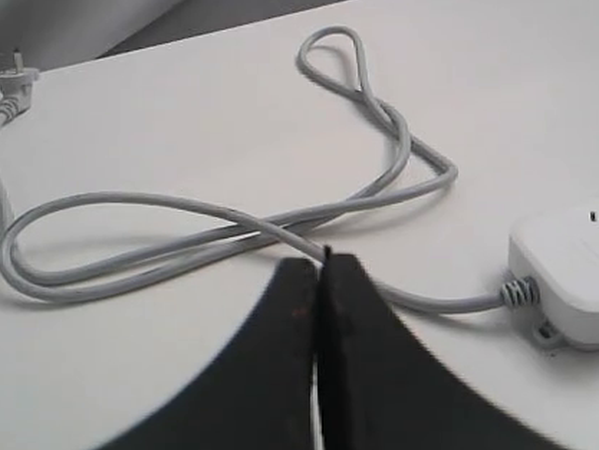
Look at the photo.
| distance from camera to the spot at pixel (589, 196) | 40.9 cm |
| measured depth of the spot at pixel (546, 122) | 47.5 cm |
| line length the spot at pixel (210, 36) to the spot at pixel (61, 176) | 23.4 cm |
| the spot at pixel (210, 36) vs the spot at pixel (61, 176) nearer | the spot at pixel (61, 176) |
| depth difference (the spot at pixel (328, 118) farther than the spot at pixel (425, 407)) | 44.7 cm |
